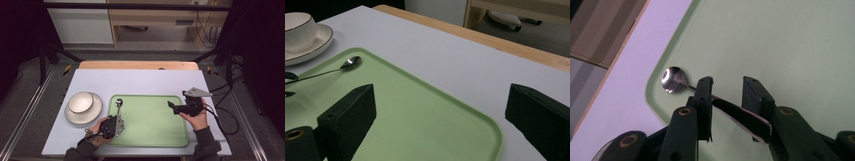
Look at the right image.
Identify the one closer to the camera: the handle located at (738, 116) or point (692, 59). the handle located at (738, 116)
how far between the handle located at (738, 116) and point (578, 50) approximately 142.6 cm
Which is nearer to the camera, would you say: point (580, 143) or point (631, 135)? point (631, 135)
